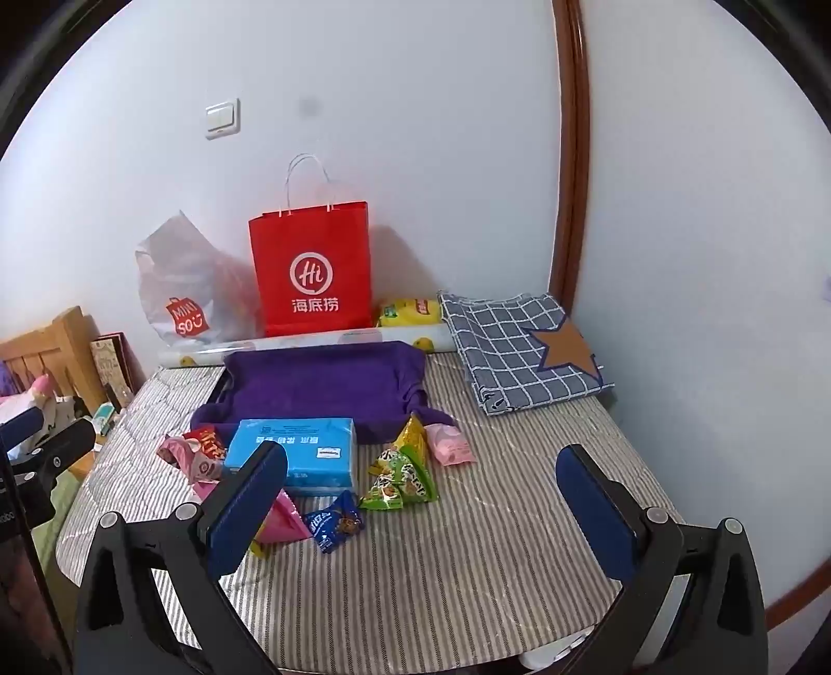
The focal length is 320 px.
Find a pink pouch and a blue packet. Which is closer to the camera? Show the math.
Pink pouch: at (450, 444), depth ~ 38.7 cm
Blue packet: at (335, 525), depth ~ 29.1 cm
Compare the depths: 29.1 < 38.7
Answer: blue packet
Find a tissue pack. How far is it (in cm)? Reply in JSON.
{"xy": [296, 452], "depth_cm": 32.3}
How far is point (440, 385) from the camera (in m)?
0.537
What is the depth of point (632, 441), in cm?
52.4
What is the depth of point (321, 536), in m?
0.279
